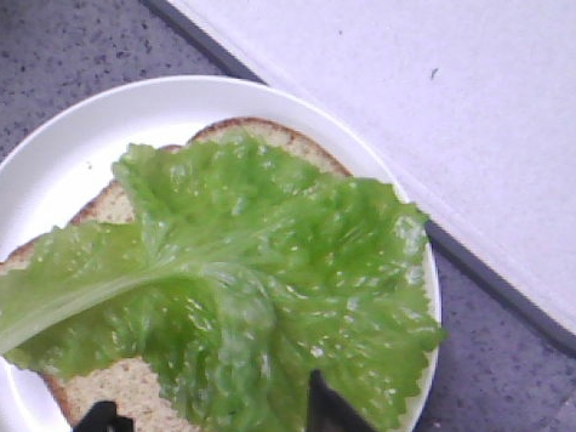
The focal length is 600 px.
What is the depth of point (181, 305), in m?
0.206
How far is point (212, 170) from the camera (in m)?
0.229
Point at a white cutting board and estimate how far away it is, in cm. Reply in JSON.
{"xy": [471, 94], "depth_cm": 25.7}
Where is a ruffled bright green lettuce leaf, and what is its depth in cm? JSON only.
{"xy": [263, 270], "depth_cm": 20.4}
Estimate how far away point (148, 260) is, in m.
0.205
